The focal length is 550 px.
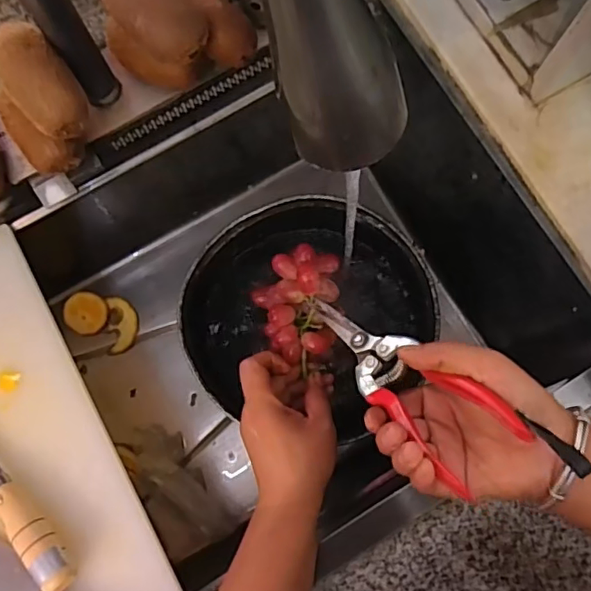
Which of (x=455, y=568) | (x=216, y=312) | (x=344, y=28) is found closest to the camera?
(x=344, y=28)

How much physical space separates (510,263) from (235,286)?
0.272m

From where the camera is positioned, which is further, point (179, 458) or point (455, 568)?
point (179, 458)

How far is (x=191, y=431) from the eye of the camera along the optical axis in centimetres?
62.8

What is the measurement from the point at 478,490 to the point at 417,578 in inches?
4.81

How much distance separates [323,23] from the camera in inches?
7.44

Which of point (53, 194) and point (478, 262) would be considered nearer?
point (53, 194)

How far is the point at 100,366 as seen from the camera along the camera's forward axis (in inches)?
25.73

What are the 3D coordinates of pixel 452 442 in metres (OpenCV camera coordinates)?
(0.093, 0.087, 0.326)

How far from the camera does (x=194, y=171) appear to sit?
0.652 metres

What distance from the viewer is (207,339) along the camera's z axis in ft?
1.823

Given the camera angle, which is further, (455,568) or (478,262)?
(478,262)

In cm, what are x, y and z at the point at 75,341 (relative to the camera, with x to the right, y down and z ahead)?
(-25.5, 5.3, 64.1)

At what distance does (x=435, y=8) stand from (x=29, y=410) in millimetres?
465

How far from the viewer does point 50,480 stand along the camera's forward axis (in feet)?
1.384

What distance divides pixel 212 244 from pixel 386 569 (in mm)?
314

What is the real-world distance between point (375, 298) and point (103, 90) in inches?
12.41

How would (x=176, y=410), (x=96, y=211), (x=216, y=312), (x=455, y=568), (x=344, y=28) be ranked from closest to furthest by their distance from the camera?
(x=344, y=28) < (x=455, y=568) < (x=216, y=312) < (x=176, y=410) < (x=96, y=211)

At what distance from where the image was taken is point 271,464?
0.388 metres

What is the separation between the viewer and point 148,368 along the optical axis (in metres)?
0.648

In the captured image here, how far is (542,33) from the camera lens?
1.432 feet

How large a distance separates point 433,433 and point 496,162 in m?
0.239

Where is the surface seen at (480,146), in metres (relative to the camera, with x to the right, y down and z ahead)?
(0.153, -0.123, 0.459)
